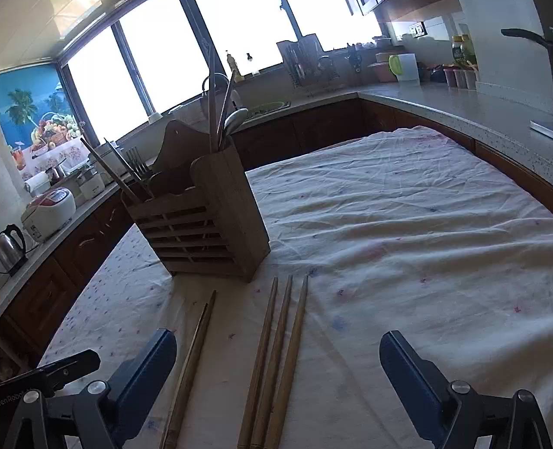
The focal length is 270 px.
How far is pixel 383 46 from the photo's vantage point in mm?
1467

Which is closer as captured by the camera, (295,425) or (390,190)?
(295,425)

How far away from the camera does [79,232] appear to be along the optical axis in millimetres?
1051

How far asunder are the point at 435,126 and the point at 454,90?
0.414m

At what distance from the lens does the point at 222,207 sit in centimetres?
25.3

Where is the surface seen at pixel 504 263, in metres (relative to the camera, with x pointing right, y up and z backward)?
(0.207, -0.027, -0.174)

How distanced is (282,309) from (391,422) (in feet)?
0.448

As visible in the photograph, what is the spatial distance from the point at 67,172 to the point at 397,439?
2267mm

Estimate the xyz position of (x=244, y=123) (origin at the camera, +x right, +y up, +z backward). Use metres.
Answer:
(-0.161, 0.519, -1.296)

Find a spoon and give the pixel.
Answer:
[236, 118]

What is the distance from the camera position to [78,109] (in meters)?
1.817

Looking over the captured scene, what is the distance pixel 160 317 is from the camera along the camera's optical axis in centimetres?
27.5

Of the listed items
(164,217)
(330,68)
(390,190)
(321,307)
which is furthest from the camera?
(330,68)

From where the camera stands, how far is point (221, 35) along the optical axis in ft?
5.379

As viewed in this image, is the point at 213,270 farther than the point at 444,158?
No

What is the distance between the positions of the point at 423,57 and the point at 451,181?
148.8cm

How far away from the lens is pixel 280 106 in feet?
4.713

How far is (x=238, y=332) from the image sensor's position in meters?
0.224
